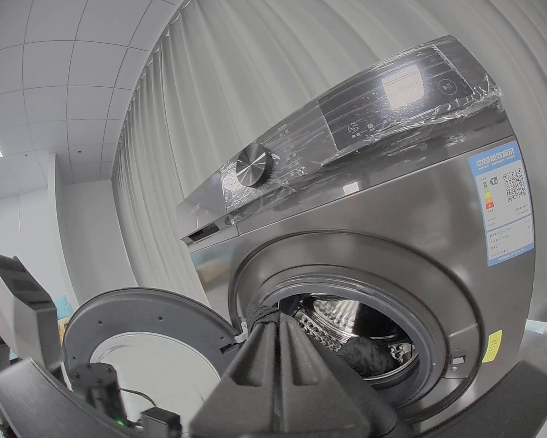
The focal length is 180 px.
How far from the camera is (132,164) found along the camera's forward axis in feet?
6.257

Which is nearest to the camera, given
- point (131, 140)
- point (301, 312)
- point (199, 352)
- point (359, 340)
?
point (199, 352)

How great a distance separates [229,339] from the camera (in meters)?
0.322

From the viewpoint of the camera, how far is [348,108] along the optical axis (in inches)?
6.41

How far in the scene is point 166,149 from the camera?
3.909ft

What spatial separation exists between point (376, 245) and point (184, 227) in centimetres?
38.5

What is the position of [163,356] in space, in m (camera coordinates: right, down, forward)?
(-0.204, 0.254, 0.242)

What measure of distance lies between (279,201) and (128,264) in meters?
4.107

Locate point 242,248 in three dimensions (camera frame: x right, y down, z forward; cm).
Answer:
(-5.2, 4.9, 29.5)

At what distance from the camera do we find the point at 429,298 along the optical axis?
0.152 meters

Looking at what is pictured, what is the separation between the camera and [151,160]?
141.8cm

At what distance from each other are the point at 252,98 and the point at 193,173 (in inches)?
21.89

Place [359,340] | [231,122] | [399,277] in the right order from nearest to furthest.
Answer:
1. [399,277]
2. [359,340]
3. [231,122]

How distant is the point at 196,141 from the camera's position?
94.4cm

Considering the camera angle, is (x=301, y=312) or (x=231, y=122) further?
(x=231, y=122)

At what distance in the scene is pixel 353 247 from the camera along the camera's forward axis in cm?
19.6

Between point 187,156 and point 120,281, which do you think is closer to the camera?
point 187,156

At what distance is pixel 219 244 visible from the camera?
330 millimetres

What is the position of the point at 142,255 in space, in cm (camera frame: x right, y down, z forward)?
(-178.6, 48.9, 207.6)

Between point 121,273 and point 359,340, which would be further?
point 121,273

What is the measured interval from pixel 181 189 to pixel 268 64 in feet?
3.008

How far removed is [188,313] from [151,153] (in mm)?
1664

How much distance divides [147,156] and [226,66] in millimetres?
1252
